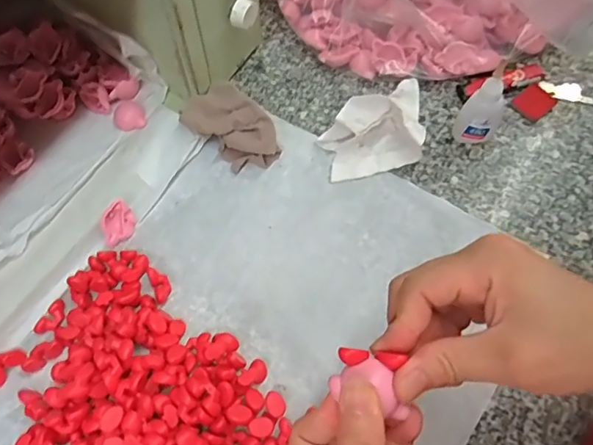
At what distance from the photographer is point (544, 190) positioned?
1.489 ft

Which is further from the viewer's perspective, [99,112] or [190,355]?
[99,112]

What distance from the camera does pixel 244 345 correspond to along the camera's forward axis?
1.289 feet

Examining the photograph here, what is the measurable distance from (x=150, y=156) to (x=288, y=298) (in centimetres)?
17.9

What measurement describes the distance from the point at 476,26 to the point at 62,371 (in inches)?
18.09

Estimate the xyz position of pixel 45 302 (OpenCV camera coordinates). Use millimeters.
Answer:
(-204, 65, 403)

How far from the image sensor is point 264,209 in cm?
44.1

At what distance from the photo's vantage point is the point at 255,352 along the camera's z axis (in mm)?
392

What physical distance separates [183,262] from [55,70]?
0.225 meters

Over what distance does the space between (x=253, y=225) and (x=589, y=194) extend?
0.904 ft

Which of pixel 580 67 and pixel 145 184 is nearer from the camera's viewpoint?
pixel 145 184

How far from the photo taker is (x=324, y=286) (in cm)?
40.8

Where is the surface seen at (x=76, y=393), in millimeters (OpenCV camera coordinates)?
(-149, 116, 340)

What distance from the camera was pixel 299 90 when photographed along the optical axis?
509 millimetres

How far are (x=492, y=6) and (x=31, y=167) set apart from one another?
439 millimetres

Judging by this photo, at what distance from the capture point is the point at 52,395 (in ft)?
1.141

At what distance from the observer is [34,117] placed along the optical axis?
459mm

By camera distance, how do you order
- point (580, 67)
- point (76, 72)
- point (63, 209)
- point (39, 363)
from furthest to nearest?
point (580, 67) → point (76, 72) → point (63, 209) → point (39, 363)

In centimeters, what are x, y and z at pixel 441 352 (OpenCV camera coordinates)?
(6.5, 5.9, 24.4)

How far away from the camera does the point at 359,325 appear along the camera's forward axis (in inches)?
15.53

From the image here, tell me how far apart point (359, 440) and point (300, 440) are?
43mm

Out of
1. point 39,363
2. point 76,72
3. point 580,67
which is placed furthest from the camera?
point 580,67

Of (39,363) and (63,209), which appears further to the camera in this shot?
(63,209)
